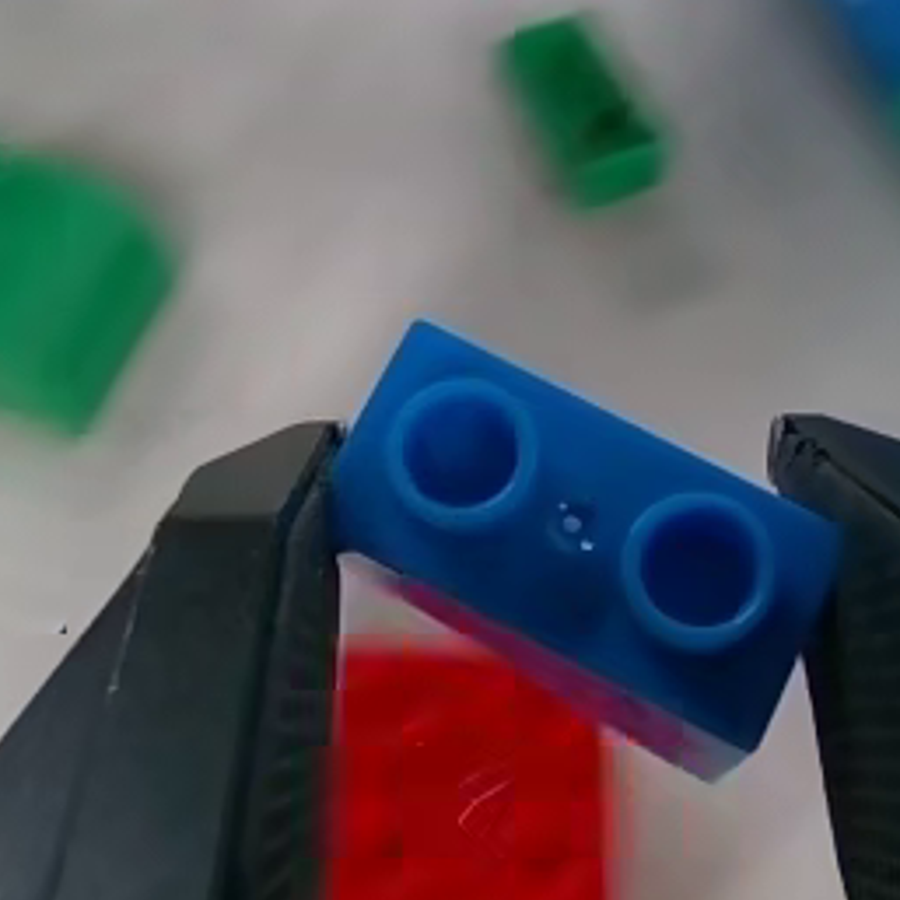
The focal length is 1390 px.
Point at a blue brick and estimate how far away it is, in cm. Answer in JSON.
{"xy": [660, 583], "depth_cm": 8.9}
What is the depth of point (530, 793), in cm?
14.5
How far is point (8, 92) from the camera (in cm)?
23.5
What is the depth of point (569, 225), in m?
0.22
